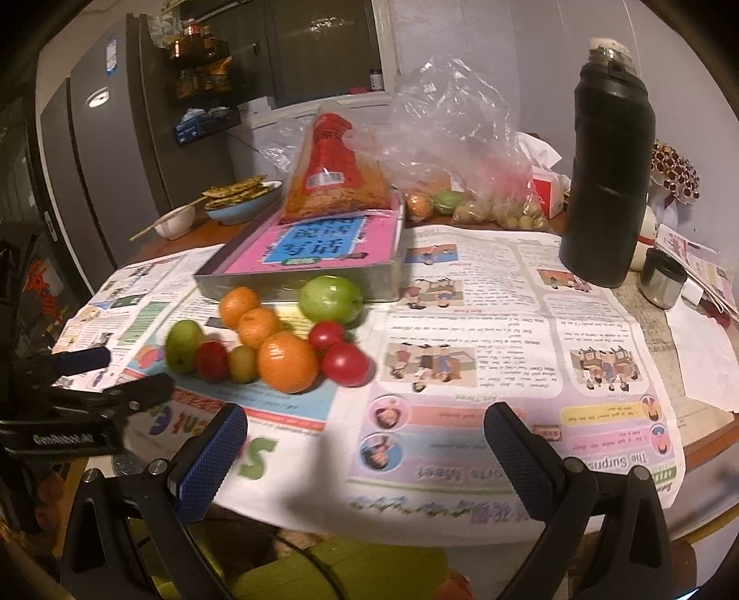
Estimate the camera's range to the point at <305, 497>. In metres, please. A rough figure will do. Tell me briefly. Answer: The range from the camera to the point at <305, 497> is 0.13 m.
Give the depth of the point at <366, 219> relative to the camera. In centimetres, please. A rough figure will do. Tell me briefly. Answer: Along the camera's viewing axis, the point at <366, 219> is 41 cm out.
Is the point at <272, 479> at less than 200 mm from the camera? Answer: yes
